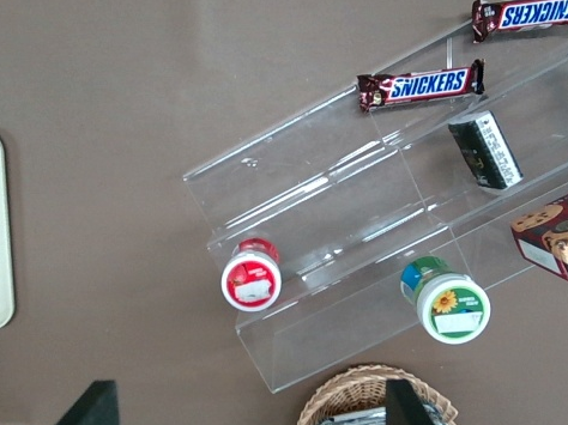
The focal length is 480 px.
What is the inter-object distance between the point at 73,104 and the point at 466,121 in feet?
1.422

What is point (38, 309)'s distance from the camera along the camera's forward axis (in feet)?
1.966

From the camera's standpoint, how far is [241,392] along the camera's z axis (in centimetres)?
61.3

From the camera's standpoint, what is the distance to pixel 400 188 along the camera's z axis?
57.7cm

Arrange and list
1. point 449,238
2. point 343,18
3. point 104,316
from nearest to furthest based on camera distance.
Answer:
point 449,238
point 343,18
point 104,316

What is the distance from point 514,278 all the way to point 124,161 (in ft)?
1.630

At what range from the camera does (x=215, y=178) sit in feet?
1.872

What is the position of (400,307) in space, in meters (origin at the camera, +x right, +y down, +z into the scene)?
(0.123, 0.100, 0.498)

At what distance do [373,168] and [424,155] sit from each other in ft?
0.209

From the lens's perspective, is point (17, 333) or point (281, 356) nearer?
point (281, 356)

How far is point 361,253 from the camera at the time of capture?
0.577 metres

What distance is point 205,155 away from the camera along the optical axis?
56.8 centimetres

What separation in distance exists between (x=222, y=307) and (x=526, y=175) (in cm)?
40.0

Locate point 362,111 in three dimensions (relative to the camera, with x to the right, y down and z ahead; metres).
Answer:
(0.091, -0.117, 0.555)

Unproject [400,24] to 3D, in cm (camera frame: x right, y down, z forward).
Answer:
(13.3, -21.4, 54.7)

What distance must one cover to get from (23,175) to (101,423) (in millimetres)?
528

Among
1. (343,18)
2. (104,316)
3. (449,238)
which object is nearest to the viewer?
(449,238)

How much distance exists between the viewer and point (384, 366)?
1.961ft

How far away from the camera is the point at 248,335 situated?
1.658 feet

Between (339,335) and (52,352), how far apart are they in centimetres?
37.6

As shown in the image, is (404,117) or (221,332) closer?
(404,117)

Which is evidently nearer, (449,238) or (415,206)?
(449,238)

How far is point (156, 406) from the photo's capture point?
617mm
